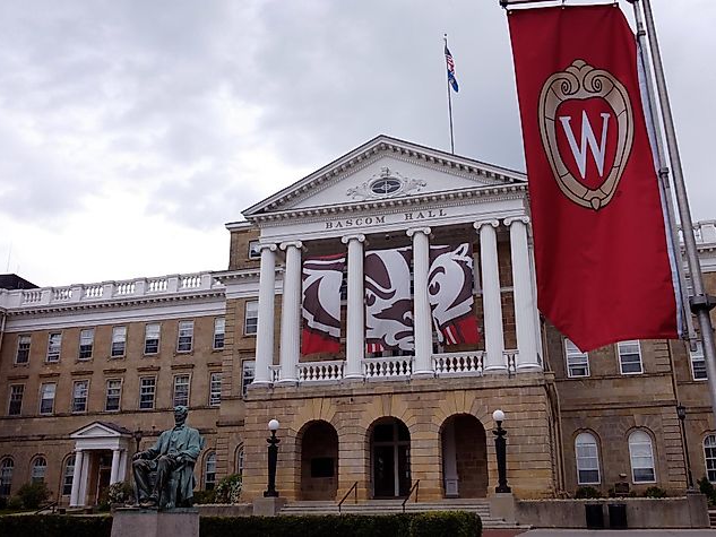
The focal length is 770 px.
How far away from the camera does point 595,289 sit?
8.38 meters

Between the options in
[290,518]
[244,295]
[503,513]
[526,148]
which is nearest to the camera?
[526,148]

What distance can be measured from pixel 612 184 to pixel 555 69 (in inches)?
57.8

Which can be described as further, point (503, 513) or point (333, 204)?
point (333, 204)

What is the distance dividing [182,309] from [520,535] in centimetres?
2883

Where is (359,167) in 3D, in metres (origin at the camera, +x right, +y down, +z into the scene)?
(0.06, -4.60, 35.11)

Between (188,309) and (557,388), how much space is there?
22.6m

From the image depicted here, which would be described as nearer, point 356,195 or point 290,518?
point 290,518

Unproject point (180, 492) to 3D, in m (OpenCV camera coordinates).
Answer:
(-3.75, 4.74, 16.37)

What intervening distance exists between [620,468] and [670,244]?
29.9m

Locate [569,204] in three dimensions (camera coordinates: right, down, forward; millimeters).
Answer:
(2361, -719, 8509)

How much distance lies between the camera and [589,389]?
36546 mm

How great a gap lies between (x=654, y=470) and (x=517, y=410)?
955cm

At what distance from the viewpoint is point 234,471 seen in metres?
40.4

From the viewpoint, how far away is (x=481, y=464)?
106ft

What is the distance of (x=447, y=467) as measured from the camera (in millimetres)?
32491

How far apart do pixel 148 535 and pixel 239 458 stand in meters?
25.6

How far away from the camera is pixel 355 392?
1259 inches

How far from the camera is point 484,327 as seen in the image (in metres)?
32.8

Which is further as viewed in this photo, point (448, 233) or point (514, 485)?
point (448, 233)

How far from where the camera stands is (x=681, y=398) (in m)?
37.1

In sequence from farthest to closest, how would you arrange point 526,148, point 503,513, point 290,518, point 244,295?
point 244,295 → point 503,513 → point 290,518 → point 526,148

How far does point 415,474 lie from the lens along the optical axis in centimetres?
3015
